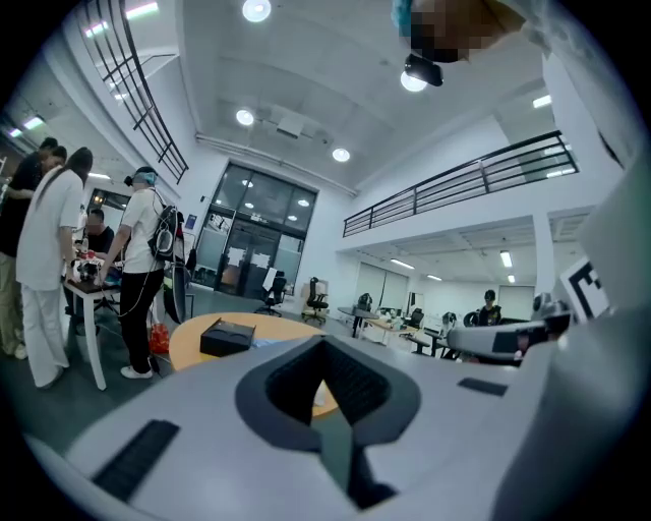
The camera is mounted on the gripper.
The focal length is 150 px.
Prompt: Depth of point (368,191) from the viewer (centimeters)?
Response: 489.4 centimeters

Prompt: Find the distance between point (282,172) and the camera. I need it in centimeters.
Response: 474.3 centimeters

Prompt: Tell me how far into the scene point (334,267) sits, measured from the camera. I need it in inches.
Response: 214.6 inches

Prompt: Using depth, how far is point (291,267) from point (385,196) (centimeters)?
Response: 362.4 centimeters

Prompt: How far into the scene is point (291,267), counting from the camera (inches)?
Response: 198.4 inches

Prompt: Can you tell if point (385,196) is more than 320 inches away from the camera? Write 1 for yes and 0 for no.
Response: 0

